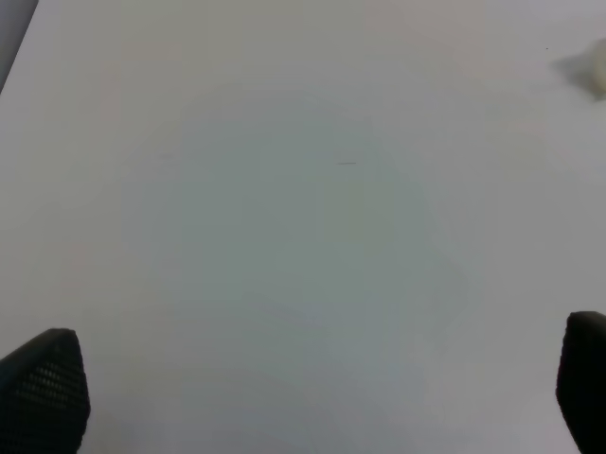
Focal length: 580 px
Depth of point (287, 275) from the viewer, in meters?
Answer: It's 0.402 m away.
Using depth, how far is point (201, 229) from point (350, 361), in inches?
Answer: It's about 5.7 in.
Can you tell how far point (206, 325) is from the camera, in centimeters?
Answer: Maybe 38.1 cm.
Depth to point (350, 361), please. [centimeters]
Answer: About 37.0 cm.
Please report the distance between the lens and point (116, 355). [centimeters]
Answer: About 36.9 cm.
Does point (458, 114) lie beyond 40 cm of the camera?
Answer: yes
